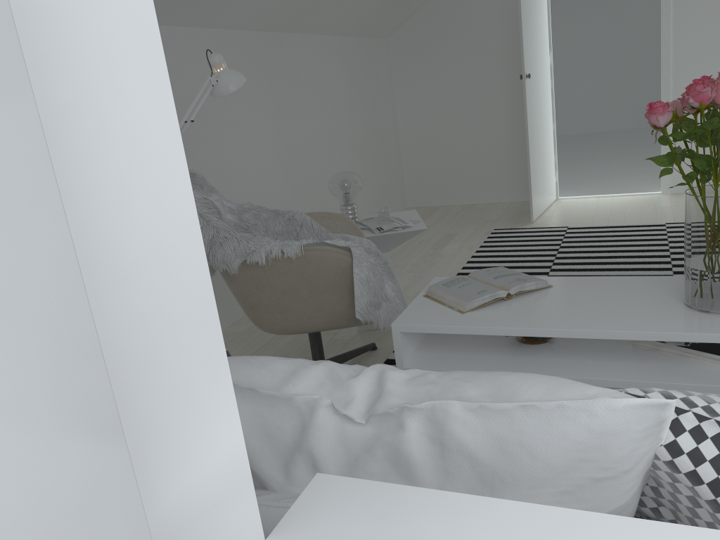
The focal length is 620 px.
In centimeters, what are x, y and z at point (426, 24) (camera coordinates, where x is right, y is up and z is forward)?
(61, 225, 572)

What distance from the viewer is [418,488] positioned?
417mm

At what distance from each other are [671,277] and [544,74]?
3735 millimetres

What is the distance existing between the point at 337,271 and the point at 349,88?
320 cm

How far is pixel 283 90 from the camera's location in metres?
4.15

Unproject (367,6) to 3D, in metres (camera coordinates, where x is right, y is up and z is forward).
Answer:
(0.06, 2.01, 4.75)

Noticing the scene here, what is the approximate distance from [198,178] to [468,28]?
12.8 ft

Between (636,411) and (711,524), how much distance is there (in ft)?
0.54

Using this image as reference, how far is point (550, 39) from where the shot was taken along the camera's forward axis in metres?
5.33

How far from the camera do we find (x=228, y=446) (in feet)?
1.17

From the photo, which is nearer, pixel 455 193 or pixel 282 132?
pixel 282 132

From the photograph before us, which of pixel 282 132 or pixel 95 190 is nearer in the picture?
pixel 95 190

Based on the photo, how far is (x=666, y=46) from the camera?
5.02 metres

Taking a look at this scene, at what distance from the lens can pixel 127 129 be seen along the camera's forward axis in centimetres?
29

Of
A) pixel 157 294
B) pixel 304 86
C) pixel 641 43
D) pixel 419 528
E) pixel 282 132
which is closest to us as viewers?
pixel 157 294

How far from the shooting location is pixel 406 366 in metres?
1.87

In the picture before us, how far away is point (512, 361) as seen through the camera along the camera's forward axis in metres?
1.81

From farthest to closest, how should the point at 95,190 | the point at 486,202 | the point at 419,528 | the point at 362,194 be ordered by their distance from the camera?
the point at 486,202 → the point at 362,194 → the point at 419,528 → the point at 95,190

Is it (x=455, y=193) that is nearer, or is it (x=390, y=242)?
(x=390, y=242)

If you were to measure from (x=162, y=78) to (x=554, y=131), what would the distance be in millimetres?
5661

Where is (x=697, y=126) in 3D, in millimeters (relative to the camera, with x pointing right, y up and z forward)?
(826, 350, 1525)

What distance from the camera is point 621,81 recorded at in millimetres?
10233

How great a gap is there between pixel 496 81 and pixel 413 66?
800mm
